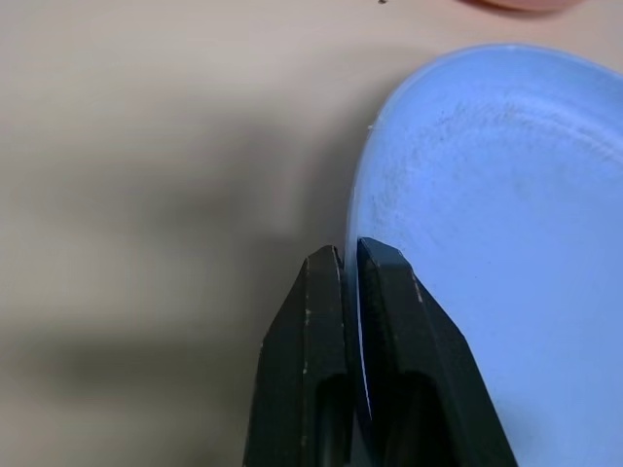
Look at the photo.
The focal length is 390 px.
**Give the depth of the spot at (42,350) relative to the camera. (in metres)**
It's roughly 0.091m from the lens.

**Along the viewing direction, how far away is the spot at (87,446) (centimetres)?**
Depth: 8.5cm.

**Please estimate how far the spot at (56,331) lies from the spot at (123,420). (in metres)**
It comes to 0.027m.

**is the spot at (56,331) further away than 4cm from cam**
Yes.

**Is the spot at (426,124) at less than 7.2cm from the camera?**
No.

